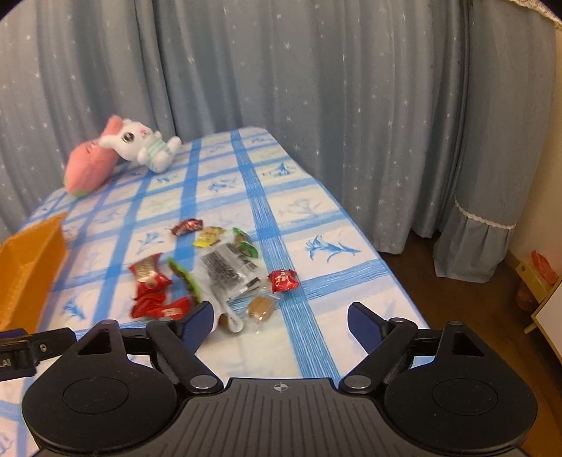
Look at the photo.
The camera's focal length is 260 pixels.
Input: Across the image, toward the small red candy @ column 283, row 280, which way does the white rabbit plush need to go? Left or right?
Output: right
Input: quick depth q: does the small red candy need to go farther from the cam or closer to the cam to get to the white rabbit plush?
Output: farther
Input: Which vertical direction in the frame gets the white rabbit plush over to the small red candy?
Output: down
